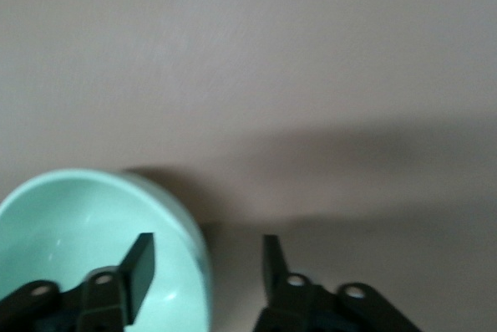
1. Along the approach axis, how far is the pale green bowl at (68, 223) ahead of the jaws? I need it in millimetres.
Roughly 46 mm.
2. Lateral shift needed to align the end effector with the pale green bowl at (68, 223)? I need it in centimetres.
Close to 9 cm to the left.
